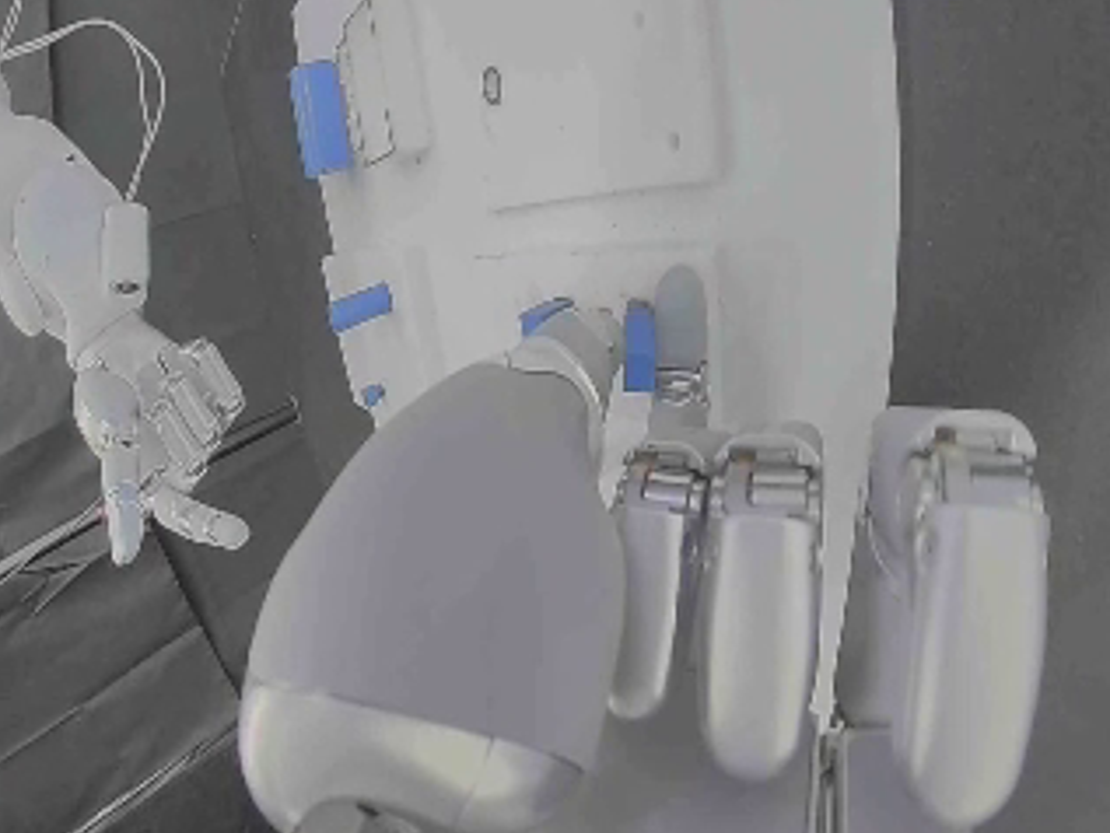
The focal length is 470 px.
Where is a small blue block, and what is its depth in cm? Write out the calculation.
Location: (313, 89)
Edges: (312, 66), (330, 173)
Apparent size = sqrt((330 - 312)**2 + (173 - 66)**2) = 109 px
True size ~ 5.9 cm
Depth = focal length * true size / apparent size = 470 * 5.9 / 109 = 25.4 cm
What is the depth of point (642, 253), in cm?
15.1
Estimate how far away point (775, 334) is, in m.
0.133
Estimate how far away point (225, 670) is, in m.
0.967
